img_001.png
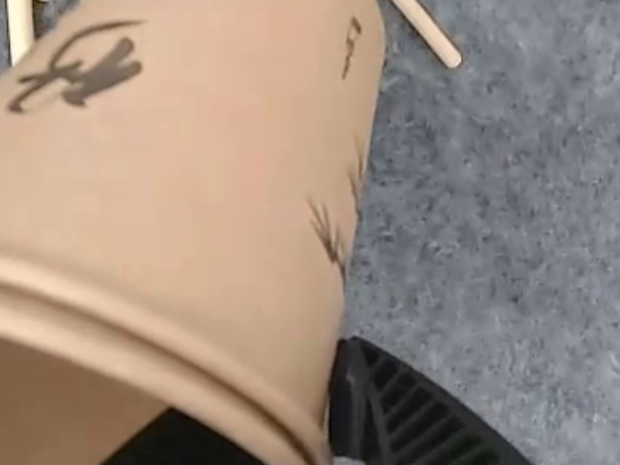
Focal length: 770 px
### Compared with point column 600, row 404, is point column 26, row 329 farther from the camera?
No.

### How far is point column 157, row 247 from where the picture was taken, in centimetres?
9.6 centimetres.

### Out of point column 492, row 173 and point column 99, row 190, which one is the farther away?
Point column 492, row 173.

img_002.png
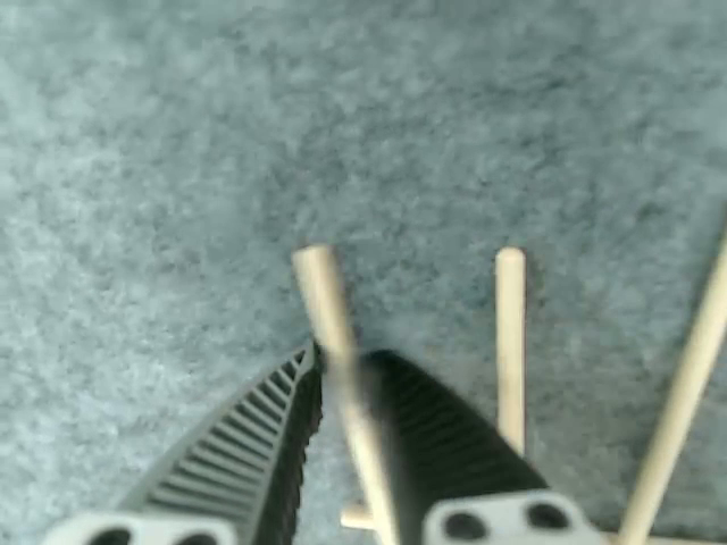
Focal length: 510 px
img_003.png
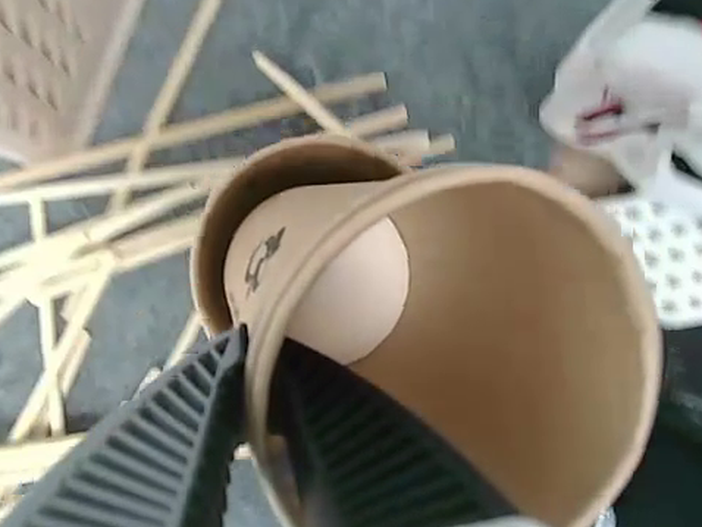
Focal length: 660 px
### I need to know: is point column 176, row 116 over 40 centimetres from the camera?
No.

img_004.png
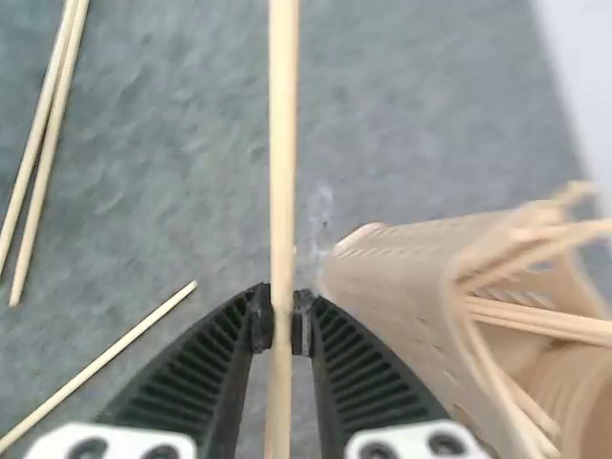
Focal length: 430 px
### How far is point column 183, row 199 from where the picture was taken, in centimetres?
29.4 centimetres.

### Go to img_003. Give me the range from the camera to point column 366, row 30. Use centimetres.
29.2 centimetres.

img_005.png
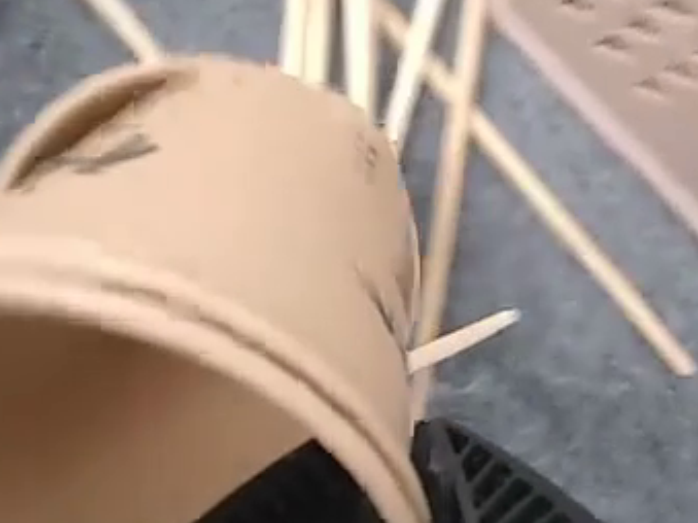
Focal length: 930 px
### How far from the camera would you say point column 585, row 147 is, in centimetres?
27.8 centimetres.

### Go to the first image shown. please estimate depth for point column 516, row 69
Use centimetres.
25.1 centimetres.

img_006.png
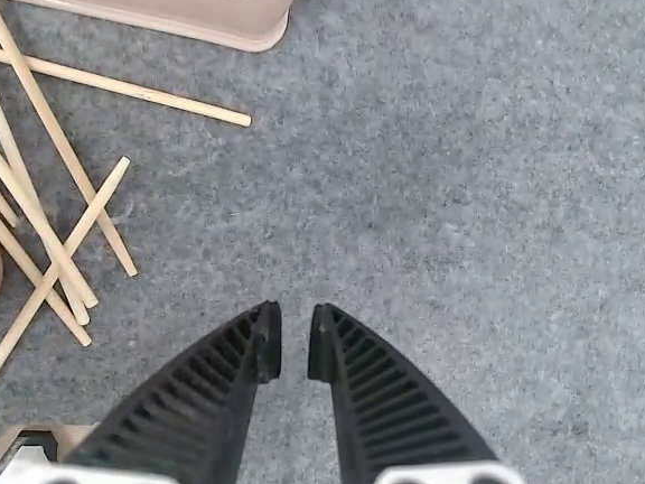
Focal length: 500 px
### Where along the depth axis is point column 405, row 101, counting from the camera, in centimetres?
28.1 centimetres.

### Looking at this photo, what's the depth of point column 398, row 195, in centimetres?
28.4 centimetres.

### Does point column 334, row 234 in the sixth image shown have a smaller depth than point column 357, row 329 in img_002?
No.

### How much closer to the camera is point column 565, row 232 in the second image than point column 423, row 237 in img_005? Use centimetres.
15.4 centimetres.

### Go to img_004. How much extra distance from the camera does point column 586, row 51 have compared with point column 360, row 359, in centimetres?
28.2 centimetres.

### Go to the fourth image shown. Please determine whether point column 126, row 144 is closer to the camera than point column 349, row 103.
Yes.

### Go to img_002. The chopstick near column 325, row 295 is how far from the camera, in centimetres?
11.4 centimetres.

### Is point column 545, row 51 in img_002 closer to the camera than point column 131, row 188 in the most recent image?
Yes.

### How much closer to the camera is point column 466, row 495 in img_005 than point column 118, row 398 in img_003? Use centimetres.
17.7 centimetres.

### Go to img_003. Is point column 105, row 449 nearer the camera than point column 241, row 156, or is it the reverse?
Point column 105, row 449.

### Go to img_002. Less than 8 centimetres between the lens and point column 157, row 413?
No.

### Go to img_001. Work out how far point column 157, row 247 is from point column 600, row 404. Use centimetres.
23.9 centimetres.

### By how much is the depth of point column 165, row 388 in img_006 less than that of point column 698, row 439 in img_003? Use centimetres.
17.2 centimetres.

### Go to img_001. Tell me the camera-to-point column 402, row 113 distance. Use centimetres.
24.3 centimetres.

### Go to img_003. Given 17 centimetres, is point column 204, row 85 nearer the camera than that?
No.

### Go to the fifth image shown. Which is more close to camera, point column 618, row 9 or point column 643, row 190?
Point column 618, row 9.

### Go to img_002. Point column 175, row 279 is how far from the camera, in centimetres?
11.4 centimetres.

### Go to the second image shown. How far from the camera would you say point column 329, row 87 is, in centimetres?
10.1 centimetres.

